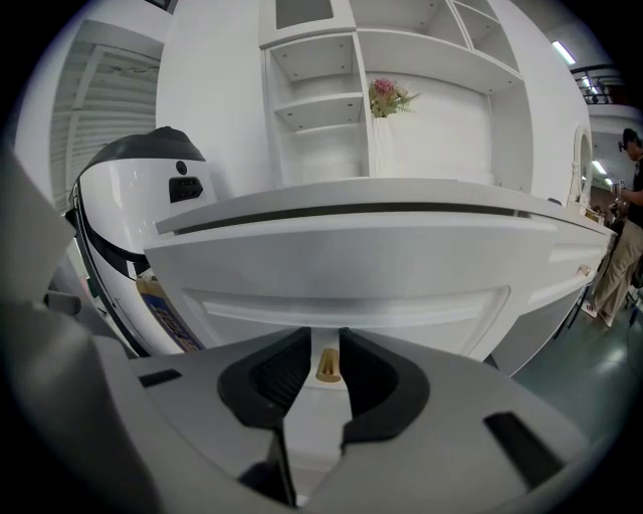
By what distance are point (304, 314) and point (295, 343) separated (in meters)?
0.025

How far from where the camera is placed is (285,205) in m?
0.094

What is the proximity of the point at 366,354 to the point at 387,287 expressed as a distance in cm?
4.6

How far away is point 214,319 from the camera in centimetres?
12.7

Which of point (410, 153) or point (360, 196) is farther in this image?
point (410, 153)

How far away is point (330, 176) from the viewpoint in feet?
1.974

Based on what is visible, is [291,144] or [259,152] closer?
[291,144]

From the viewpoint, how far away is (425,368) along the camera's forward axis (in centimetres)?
5.1

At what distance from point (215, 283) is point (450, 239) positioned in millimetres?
180

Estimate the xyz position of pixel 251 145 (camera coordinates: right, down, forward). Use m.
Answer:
(-0.341, -0.520, 0.572)

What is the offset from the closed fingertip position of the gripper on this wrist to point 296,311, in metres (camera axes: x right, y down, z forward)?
(-0.015, -0.011, 0.004)

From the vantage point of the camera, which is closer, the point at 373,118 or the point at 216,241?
the point at 216,241

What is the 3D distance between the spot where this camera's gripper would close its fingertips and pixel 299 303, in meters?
0.022

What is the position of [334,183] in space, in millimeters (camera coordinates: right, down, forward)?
(5, -45, 87)

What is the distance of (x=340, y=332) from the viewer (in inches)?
4.10

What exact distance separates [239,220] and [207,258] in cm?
4.2

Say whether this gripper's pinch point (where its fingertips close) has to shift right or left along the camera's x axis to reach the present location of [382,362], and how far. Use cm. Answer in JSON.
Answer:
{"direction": "right", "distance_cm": 3.5}

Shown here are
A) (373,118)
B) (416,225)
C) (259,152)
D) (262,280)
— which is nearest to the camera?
(416,225)

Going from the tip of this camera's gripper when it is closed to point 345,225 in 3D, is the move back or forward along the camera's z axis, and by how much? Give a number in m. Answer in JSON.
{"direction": "back", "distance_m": 0.019}

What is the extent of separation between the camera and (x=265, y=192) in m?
0.093

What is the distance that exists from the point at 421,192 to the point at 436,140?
74.4 cm

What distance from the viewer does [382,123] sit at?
0.369 m

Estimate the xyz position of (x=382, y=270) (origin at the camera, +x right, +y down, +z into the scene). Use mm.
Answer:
(37, 9, 95)

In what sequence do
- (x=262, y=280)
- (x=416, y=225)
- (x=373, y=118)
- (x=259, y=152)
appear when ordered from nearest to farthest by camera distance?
(x=416, y=225) < (x=262, y=280) < (x=373, y=118) < (x=259, y=152)

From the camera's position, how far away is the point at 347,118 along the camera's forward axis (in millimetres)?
440

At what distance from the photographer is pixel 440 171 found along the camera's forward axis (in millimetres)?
528

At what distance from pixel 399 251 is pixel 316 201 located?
60mm
